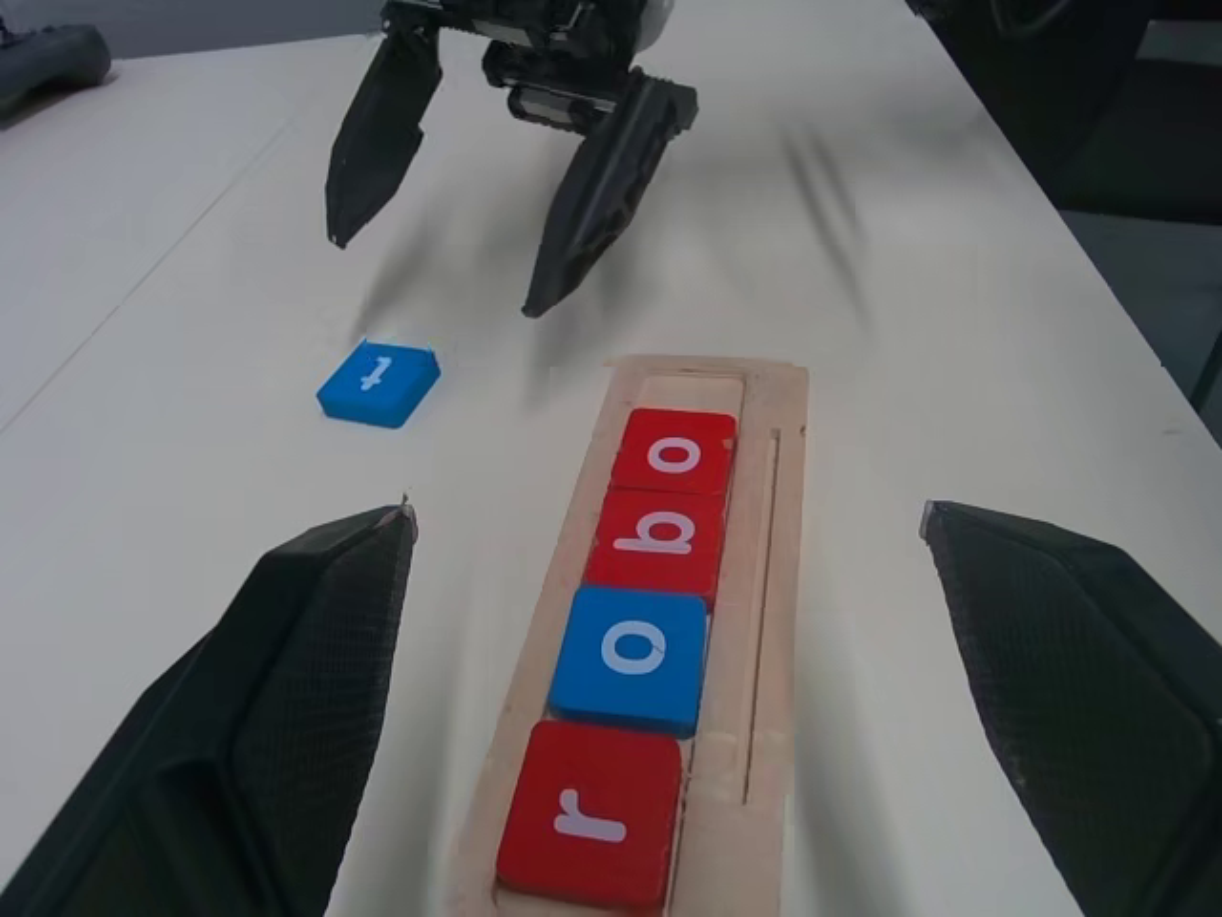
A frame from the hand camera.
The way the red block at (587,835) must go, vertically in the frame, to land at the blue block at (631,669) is up.
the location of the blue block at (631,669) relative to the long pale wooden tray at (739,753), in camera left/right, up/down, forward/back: 0.019 metres to the left, 0.013 metres up and 0.008 metres forward
